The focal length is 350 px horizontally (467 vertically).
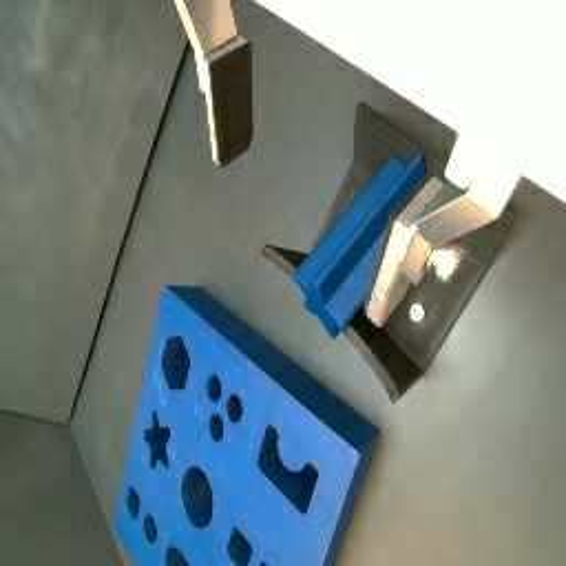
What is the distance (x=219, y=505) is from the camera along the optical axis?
30.8cm

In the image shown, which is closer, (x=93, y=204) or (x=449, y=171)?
(x=449, y=171)

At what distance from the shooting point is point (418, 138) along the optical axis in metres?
0.266

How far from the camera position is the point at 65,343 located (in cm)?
50.8

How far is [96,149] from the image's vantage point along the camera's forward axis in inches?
16.89

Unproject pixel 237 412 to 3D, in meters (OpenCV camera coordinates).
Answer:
(-0.035, 0.086, 0.314)

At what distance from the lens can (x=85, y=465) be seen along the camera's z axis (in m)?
0.527

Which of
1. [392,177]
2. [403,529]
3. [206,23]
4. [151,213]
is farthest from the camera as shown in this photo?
[151,213]

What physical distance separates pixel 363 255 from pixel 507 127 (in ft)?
0.515

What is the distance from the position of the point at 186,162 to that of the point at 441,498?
1.183 ft

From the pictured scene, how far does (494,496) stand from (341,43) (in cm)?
25.2

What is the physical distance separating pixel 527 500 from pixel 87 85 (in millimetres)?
512

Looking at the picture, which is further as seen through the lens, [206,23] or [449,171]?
[206,23]

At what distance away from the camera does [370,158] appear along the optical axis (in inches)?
10.63

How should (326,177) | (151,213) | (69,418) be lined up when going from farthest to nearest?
(69,418) → (151,213) → (326,177)

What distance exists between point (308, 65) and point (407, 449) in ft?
0.872

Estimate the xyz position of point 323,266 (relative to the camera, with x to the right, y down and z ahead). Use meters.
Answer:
(0.030, -0.009, 0.221)

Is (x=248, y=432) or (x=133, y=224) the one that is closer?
(x=248, y=432)

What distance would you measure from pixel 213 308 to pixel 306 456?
0.152 m

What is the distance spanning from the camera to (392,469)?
10.72 inches

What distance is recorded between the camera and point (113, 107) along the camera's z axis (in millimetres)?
417

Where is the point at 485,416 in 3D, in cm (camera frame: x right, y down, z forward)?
(14.5, 6.8, 23.8)

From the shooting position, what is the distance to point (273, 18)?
1.133ft
